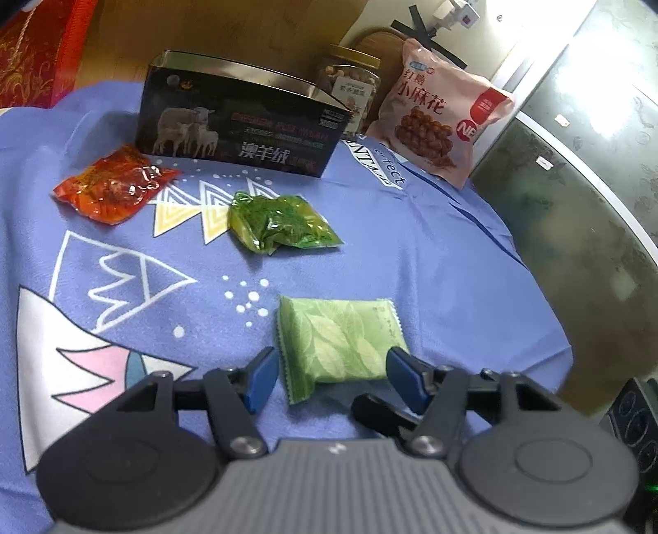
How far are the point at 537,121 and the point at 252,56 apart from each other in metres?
0.617

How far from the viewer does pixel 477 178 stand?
67.8 cm

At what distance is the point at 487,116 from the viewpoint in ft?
1.526

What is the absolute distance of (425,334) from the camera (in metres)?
0.236

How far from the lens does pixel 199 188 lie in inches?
8.74

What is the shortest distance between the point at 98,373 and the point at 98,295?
45 mm

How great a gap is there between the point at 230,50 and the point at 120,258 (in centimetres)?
41.5

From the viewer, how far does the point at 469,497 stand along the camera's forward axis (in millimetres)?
43

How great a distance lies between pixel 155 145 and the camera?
0.706 feet

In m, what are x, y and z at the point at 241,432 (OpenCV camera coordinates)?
(-0.023, 0.036, 0.064)

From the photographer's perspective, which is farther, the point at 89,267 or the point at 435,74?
the point at 435,74

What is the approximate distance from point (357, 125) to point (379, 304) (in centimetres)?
39.4

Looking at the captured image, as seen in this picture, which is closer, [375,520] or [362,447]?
[375,520]

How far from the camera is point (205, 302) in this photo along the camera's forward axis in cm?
16.1

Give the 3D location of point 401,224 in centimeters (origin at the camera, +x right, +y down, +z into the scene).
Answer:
(7.1, -6.4, 33.3)

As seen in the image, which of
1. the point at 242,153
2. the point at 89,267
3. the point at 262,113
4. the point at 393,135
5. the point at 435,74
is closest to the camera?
the point at 89,267

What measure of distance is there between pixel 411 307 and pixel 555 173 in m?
0.561

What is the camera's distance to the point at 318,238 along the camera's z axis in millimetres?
239

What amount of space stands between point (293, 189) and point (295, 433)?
0.219 m

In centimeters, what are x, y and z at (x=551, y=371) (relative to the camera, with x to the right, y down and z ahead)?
(28.3, 11.9, 32.1)

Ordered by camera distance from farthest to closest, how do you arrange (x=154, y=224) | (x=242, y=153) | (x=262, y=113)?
(x=242, y=153)
(x=262, y=113)
(x=154, y=224)

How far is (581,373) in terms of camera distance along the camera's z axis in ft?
1.603

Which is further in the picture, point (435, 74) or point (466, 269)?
point (435, 74)
